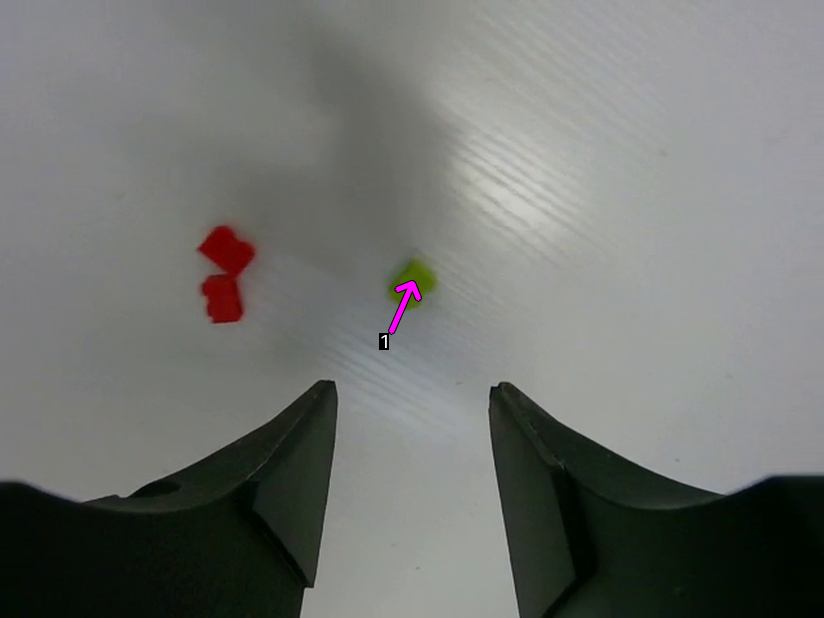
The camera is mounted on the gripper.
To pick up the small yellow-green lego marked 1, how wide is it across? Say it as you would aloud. Seventeen millimetres.
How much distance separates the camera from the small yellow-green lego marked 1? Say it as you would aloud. One hundred eighty-one millimetres.
